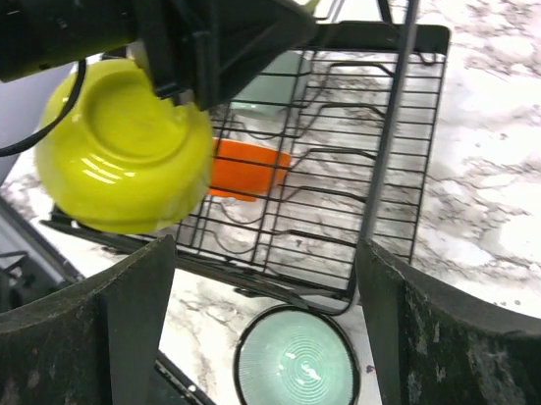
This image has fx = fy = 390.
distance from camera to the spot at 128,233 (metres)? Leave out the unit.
0.234
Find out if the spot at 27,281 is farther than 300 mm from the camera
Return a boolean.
True
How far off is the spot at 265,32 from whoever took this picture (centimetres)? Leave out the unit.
18.8
